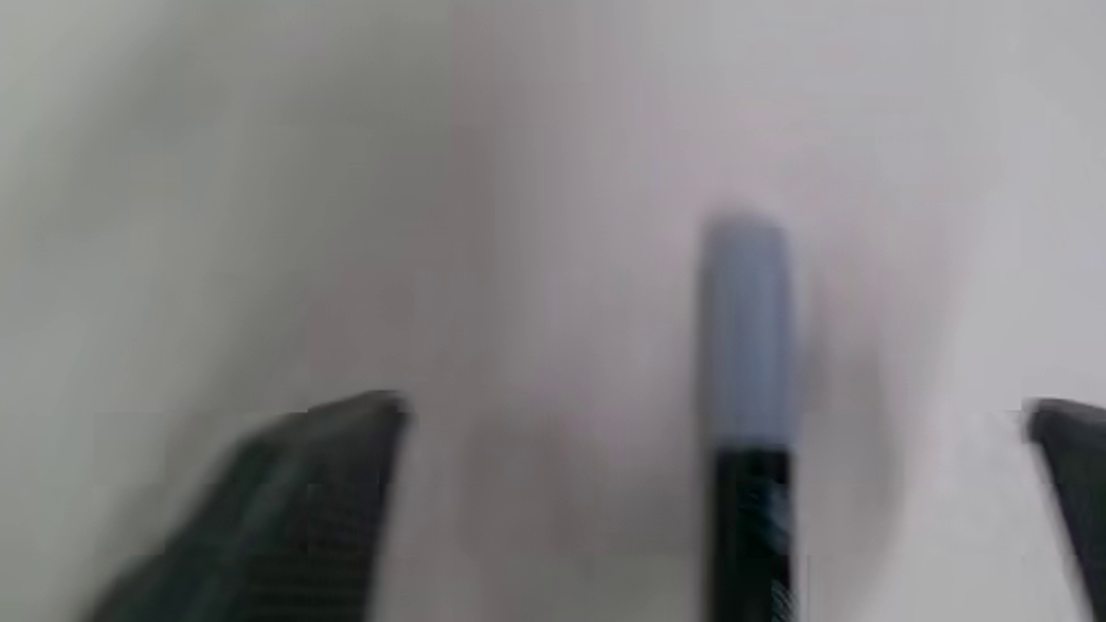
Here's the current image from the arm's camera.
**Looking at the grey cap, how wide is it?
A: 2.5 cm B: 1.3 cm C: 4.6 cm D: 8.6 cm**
B: 1.3 cm

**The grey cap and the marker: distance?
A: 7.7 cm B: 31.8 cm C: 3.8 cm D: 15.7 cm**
C: 3.8 cm

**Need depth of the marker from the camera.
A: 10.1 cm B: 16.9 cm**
A: 10.1 cm

